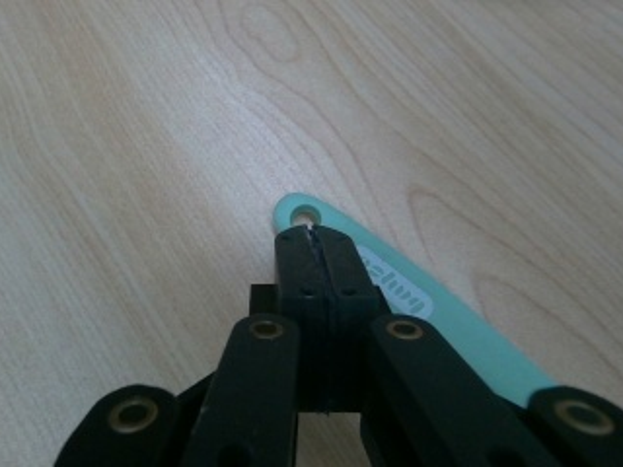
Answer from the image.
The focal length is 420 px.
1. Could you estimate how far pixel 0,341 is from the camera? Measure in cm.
It's roughly 10.4 cm from the lens.
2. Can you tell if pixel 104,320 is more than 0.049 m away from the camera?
yes
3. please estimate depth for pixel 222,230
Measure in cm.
Estimated at 11.5 cm.
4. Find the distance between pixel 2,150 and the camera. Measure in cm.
That's 11.6 cm.
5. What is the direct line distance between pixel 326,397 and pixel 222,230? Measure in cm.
It's about 5.5 cm.
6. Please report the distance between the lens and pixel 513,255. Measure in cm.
11.8 cm or so.
